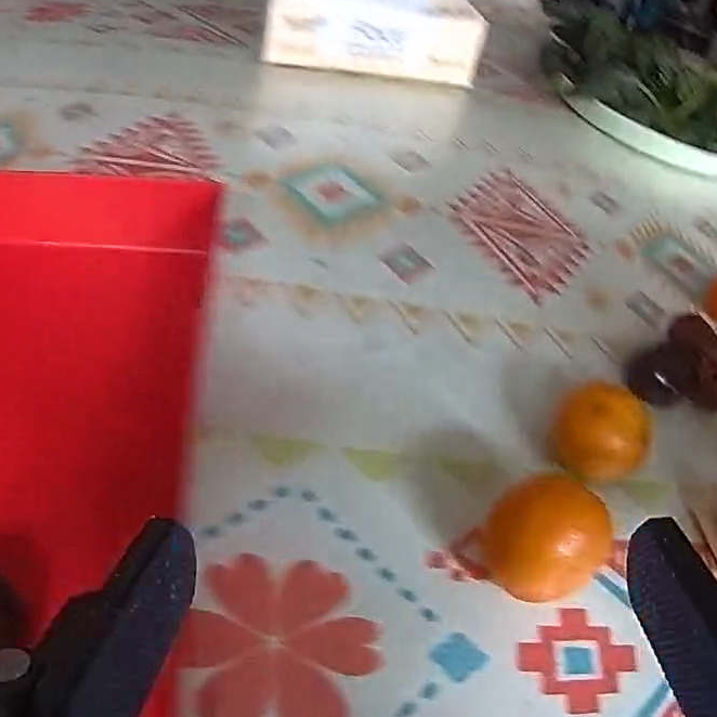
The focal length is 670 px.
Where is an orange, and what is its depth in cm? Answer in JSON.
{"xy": [550, 526], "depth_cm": 16.2}
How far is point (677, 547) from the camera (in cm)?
9.8
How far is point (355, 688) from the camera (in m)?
0.152
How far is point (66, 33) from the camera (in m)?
0.381
